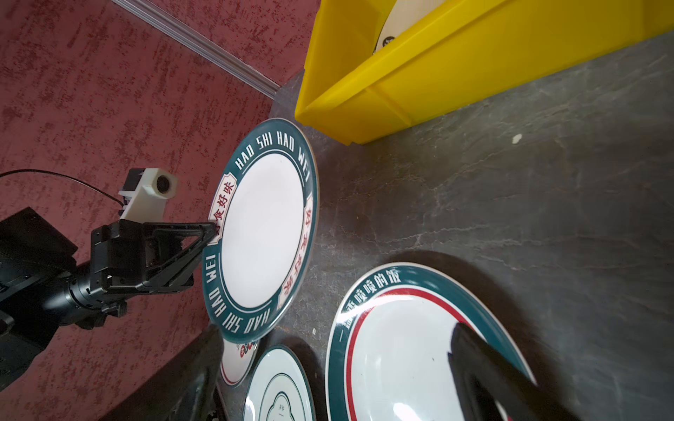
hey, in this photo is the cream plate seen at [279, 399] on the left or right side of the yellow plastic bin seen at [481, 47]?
left
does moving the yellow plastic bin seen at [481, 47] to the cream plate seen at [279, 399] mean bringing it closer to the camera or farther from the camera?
farther
